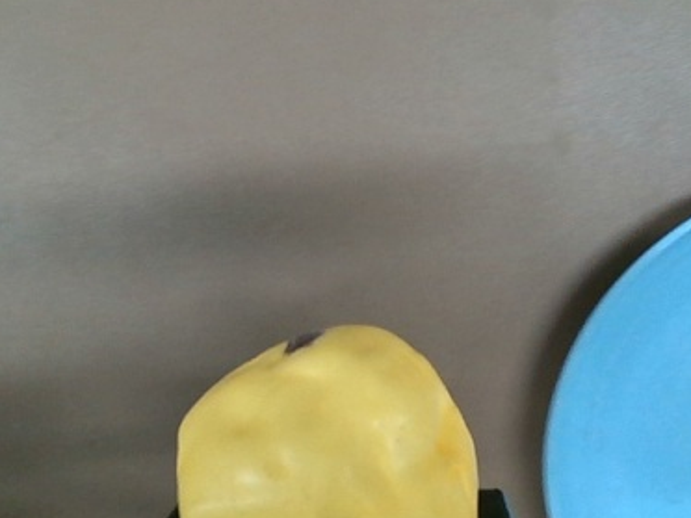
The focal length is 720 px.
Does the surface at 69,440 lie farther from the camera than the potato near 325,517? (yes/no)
yes
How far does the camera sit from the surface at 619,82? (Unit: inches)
approximately 9.4 inches
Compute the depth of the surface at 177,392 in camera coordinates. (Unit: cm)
approximately 28.3 centimeters
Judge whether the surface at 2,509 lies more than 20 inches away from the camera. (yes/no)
no
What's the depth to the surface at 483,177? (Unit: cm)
approximately 25.2 centimeters
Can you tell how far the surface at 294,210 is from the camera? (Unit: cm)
approximately 26.5 centimeters
